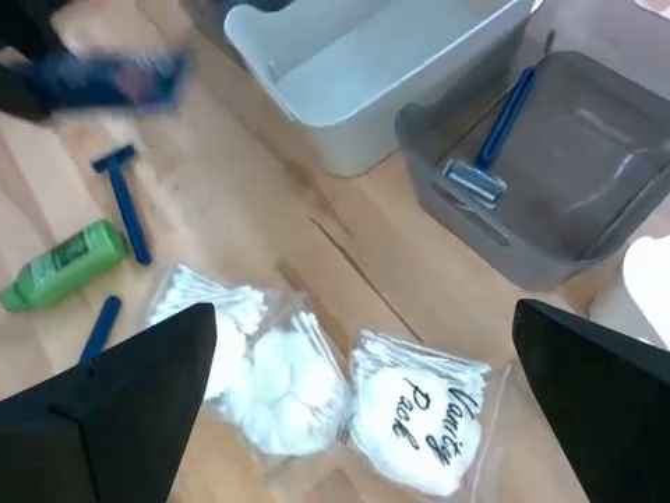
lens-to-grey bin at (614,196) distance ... 12 inches
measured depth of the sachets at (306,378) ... 11 inches
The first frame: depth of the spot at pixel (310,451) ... 11 inches
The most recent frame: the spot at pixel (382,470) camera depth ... 10 inches
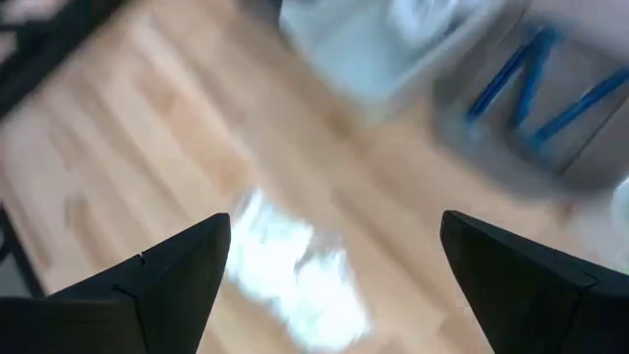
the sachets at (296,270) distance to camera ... 11 inches
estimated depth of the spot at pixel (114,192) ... 15 inches
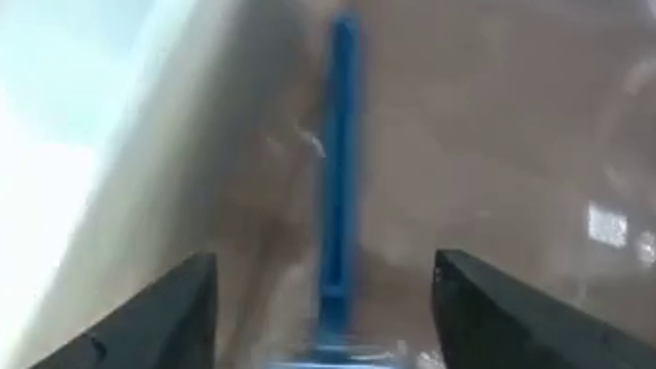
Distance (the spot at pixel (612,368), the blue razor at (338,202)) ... 5 inches
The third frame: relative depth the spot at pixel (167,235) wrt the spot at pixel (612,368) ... 4 inches
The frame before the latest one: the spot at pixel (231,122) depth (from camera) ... 15 inches
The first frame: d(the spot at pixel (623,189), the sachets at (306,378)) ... 10 inches
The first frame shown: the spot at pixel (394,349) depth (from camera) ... 11 inches
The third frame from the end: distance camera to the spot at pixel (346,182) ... 14 inches
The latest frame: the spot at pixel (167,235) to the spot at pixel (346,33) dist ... 3 inches
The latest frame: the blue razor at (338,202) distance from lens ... 8 inches
